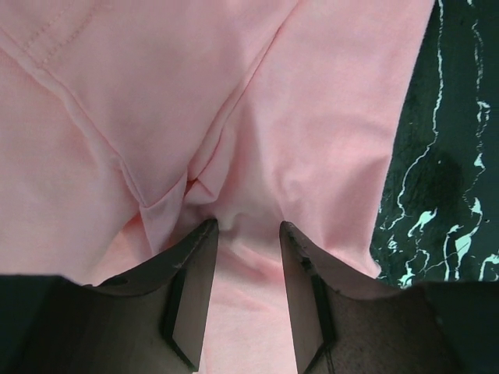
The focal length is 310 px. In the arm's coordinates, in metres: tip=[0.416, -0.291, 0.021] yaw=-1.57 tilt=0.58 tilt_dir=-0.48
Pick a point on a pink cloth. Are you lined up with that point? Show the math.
Pink cloth: at (157, 117)
Where the gripper would land: (245, 226)
Error right in the picture ≈ -0.037 m
Error up in the picture ≈ 0.055 m
Picture right, in the arm's axes = (cos(yaw), sin(yaw)) = (cos(-1.57), sin(-1.57)) = (0.001, -1.000)
Picture up, in the arm's axes = (-sin(yaw), cos(yaw)) = (1.000, 0.001)
Move = error right × picture right + error up × picture up = -0.037 × (0.001, -1.000) + 0.055 × (1.000, 0.001) = (0.055, 0.037) m
Goal = tip + move = (0.416, -0.291) + (0.055, 0.037) = (0.471, -0.254) m
Distance to move = √(0.055² + 0.037²) = 0.066 m
Lined up (within 0.02 m)? 0.066 ≥ 0.02, so no
